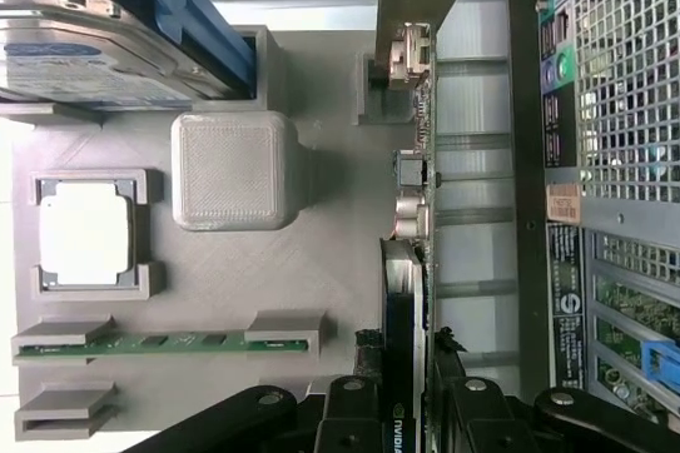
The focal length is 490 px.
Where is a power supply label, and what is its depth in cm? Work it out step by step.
Position in the image: (566, 302)
Edge pixels: (550, 306), (582, 305)
Apparent size = √((582 − 550)² + (306 − 305)²) = 32 px
Real size ≈ 1.7 cm
Distance from the camera = focal length × real size / apparent size = 490 × 1.7 / 32 = 26.0 cm
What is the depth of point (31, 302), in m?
0.253
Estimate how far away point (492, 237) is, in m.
0.268
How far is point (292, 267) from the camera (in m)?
0.260
